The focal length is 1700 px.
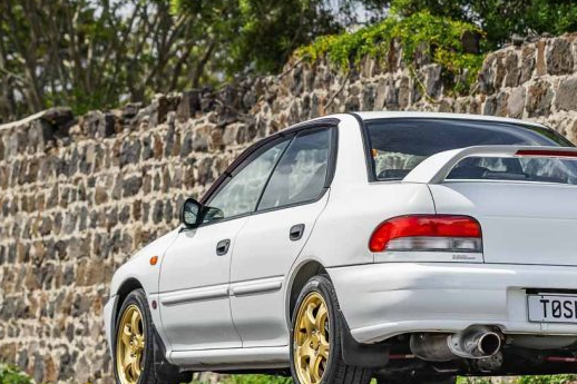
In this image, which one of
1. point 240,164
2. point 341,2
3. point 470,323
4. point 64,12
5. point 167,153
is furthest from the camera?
point 64,12

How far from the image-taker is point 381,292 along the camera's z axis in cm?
805

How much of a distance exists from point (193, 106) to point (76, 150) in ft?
6.73

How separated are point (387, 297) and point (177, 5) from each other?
14390 mm

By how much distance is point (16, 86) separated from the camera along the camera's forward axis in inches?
1327

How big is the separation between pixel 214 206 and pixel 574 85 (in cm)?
295

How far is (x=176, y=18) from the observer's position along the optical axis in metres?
32.3

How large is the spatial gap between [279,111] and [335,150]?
5586mm

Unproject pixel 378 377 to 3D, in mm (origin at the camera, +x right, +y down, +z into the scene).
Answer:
(520, 1079, 9912)

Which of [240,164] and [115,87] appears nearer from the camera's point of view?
[240,164]

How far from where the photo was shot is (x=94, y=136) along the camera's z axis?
1697 cm

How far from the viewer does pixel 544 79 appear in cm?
1216

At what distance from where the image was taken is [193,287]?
10.0 meters

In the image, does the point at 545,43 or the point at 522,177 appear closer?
the point at 522,177

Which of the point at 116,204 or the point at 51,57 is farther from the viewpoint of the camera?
the point at 51,57

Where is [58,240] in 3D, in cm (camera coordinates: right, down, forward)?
(-234, 50, 1727)

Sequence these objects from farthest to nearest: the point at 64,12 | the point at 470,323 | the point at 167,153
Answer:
the point at 64,12 > the point at 167,153 > the point at 470,323

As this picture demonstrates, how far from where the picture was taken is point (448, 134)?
911 cm

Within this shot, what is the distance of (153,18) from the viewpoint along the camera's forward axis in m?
32.5

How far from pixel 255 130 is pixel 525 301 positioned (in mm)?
6848

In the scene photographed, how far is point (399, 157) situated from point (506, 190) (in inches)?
27.5

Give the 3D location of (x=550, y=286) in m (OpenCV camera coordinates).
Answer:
(1.25, 0.45, 8.16)

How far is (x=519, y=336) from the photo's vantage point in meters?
8.27
